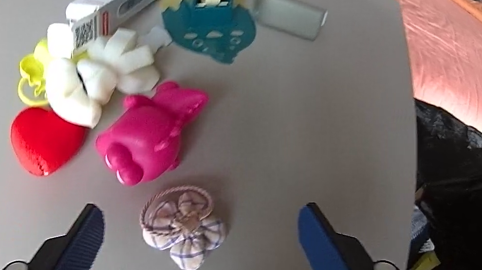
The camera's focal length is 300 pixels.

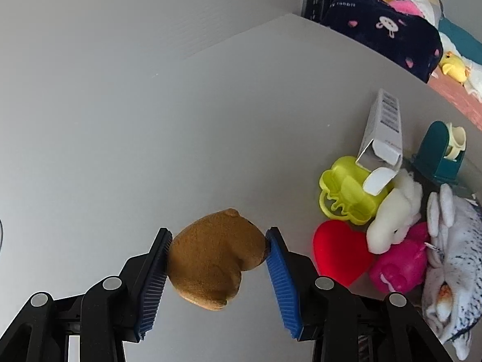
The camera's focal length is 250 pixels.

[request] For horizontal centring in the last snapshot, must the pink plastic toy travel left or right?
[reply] Left
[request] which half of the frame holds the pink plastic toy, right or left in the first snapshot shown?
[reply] Left
